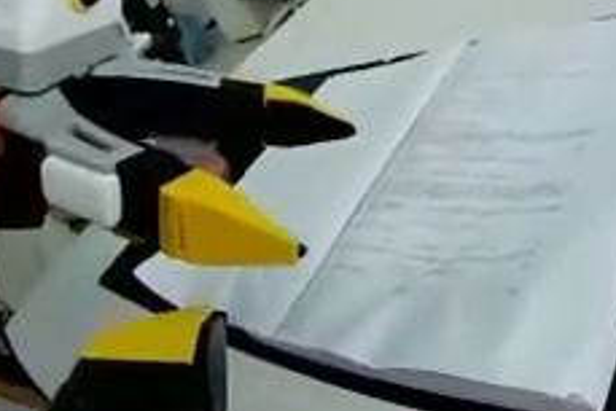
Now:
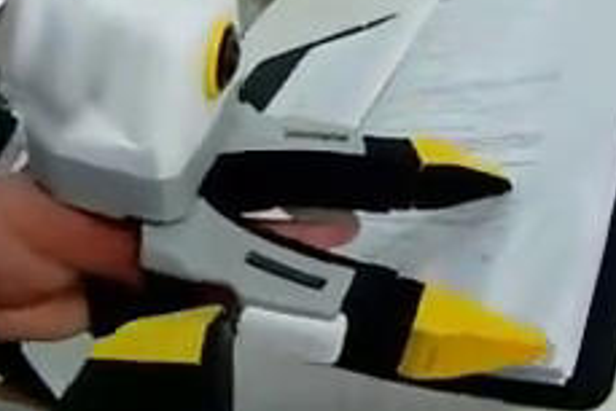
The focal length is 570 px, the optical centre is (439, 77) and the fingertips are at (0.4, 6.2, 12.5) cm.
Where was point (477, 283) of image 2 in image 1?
[504, 314]
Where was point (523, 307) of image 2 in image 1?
[551, 340]
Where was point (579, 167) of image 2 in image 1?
[610, 218]
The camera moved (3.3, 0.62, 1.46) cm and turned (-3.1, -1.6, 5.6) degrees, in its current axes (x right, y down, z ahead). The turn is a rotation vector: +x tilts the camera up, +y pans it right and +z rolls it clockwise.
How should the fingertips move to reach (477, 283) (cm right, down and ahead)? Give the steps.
Same point in image 1: (504, 314)
Lens distortion: too large to triangulate
Depth by eye ≈ 21.9 cm
Right of the camera ≈ 1.5 cm
Down from the camera ≈ 8.3 cm
Offset = (right, down, depth) - fingertips = (1.5, 8.3, 21.9) - (0.4, 6.2, 12.5) = (1.1, 2.1, 9.4) cm
Is that point where the fingertips would close? no
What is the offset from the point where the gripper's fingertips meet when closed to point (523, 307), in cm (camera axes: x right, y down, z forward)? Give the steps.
Same point in image 1: (551, 340)
Lens distortion: too large to triangulate
Depth by eye ≈ 20.0 cm
Right of the camera ≈ 3.1 cm
Down from the camera ≈ 8.6 cm
Offset = (right, down, depth) - fingertips = (3.1, 8.6, 20.0) - (0.4, 6.2, 12.5) = (2.7, 2.4, 7.5) cm
Is that point where the fingertips would close? no
